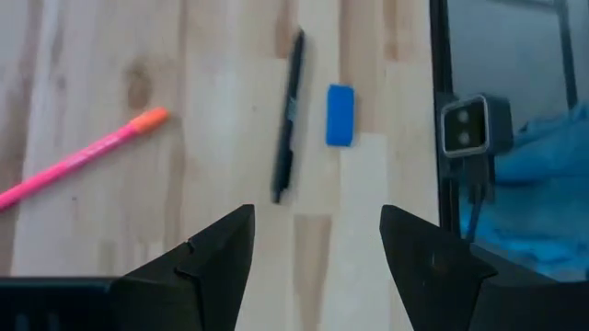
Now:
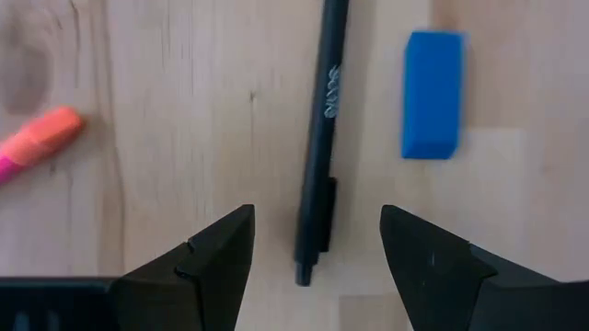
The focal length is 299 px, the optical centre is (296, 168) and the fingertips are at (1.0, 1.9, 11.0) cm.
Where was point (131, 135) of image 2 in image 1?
[191, 123]
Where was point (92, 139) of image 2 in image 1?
[171, 124]
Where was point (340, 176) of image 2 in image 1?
[294, 149]
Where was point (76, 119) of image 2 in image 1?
[165, 112]
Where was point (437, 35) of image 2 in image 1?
[342, 87]
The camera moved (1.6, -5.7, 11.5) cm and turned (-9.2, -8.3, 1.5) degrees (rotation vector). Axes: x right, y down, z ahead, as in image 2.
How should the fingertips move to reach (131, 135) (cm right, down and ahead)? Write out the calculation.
Same point in image 1: (191, 123)
Lens distortion: small
With the camera's turn undone = (191, 123) rotated by (9.2, 8.3, -1.5) degrees = (233, 77)
Shift in x = 233 - 131 = 102 px
Pixels from centre = 233 - 296 = -63 px
Depth = (focal length * move right - pixels from centre * move ahead) / shift = (299 * 1.6 - (-63) * 11.5) / 102 = (478.4 - (-724.5)) / 102 = 1202.9 / 102 = 11.8 cm
Right of the camera = (x - centre x) * depth / focal length = (131 - 296) * 11.8 / 299 = -6.5 cm
Down from the camera = (y - centre y) * depth / focal length = (135 - 168) * 11.8 / 299 = -1.3 cm
From the fingertips = (right, down, depth) - fingertips = (-6.5, -1.3, 11.8) - (1.0, 1.9, 11.0) = (-7.5, -3.2, 0.8) cm
Between the fingers? no
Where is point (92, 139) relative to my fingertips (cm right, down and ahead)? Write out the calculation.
Same point in image 1: (171, 124)
Lens distortion: small
With the camera's turn undone = (171, 124) rotated by (9.2, 8.3, -1.5) degrees = (214, 79)
Shift in x = 214 - 92 = 122 px
Pixels from centre = 214 - 296 = -82 px
Depth = (focal length * move right - pixels from centre * move ahead) / shift = (299 * 1.6 - (-82) * 11.5) / 122 = (478.4 - (-943)) / 122 = 1421.4 / 122 = 11.7 cm
Right of the camera = (x - centre x) * depth / focal length = (92 - 296) * 11.7 / 299 = -8.0 cm
Down from the camera = (y - centre y) * depth / focal length = (139 - 168) * 11.7 / 299 = -1.1 cm
From the fingertips = (right, down, depth) - fingertips = (-8.0, -1.1, 11.7) - (1.0, 1.9, 11.0) = (-9.0, -3.0, 0.7) cm
Between the fingers? no
